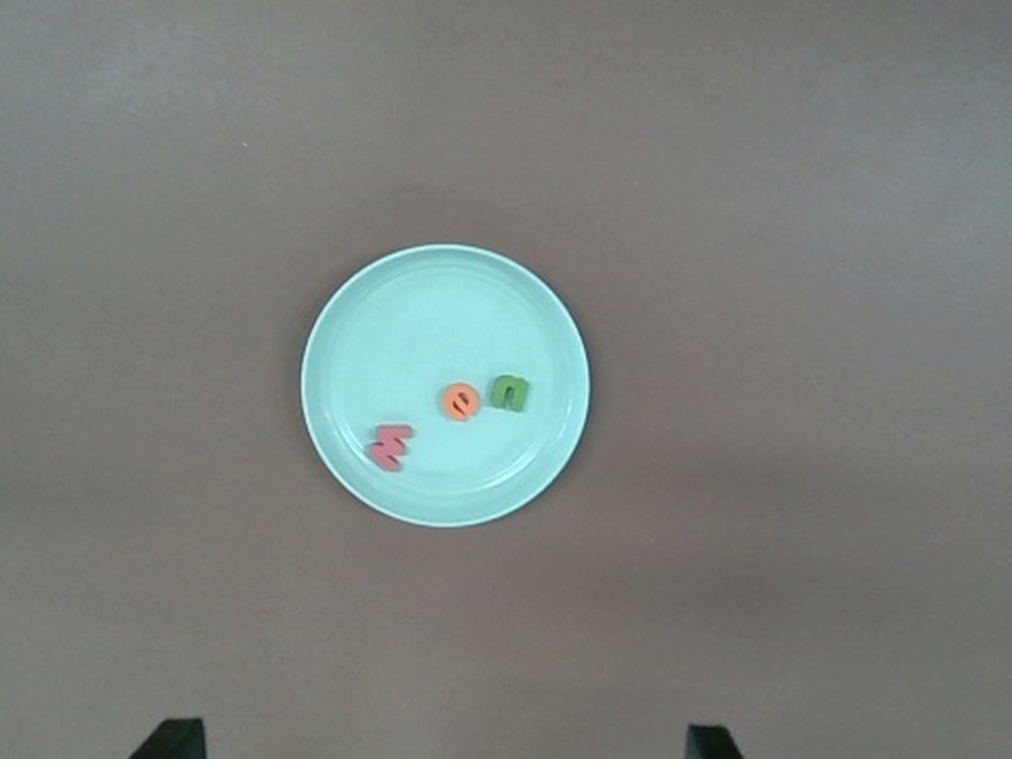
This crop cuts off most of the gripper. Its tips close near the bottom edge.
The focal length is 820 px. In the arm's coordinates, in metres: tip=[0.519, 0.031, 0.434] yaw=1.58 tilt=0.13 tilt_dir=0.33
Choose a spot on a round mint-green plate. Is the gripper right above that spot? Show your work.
Round mint-green plate: at (433, 317)
Where the gripper would land: (459, 385)
Offset right in the picture ~ -0.018 m
Offset up in the picture ~ 0.048 m
Picture right, in the arm's axes = (cos(yaw), sin(yaw)) = (cos(1.58), sin(1.58)) = (-0.009, 1.000)
Picture up, in the arm's axes = (-sin(yaw), cos(yaw)) = (-1.000, -0.009)
Move = offset right * picture right + offset up * picture up = -0.018 * (-0.009, 1.000) + 0.048 * (-1.000, -0.009) = (-0.048, -0.018) m
New position = tip + move = (0.519, 0.031) + (-0.048, -0.018) = (0.471, 0.013) m
Distance to move = sqrt((-0.048)**2 + (-0.018)**2) = 0.051 m
Lined up (within 0.02 m)? 0.051 >= 0.02, so no
